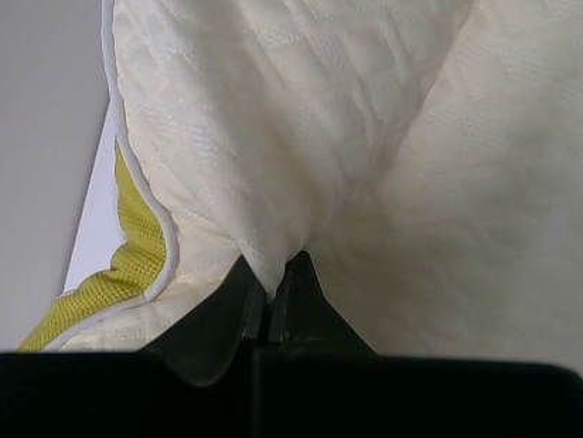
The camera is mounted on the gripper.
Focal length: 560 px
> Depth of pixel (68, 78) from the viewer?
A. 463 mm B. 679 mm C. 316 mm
A
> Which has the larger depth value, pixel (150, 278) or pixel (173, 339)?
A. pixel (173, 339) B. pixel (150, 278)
B
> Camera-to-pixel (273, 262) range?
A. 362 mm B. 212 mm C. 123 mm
C
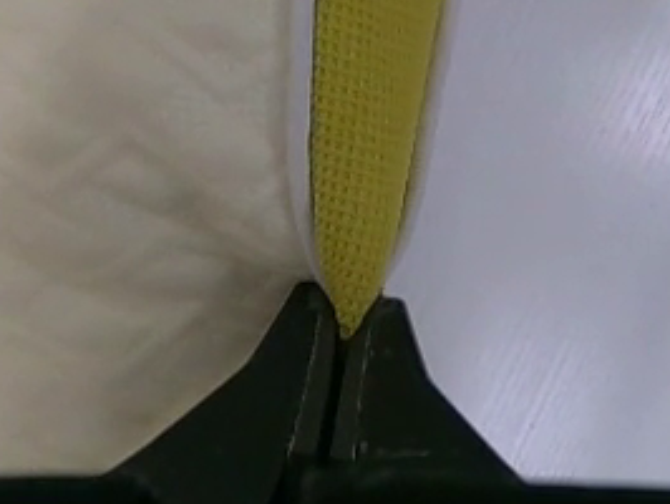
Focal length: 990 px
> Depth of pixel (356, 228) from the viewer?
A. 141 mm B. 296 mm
A
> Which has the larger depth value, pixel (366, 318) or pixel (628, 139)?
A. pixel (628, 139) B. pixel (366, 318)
A
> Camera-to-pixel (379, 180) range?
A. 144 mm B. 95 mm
A
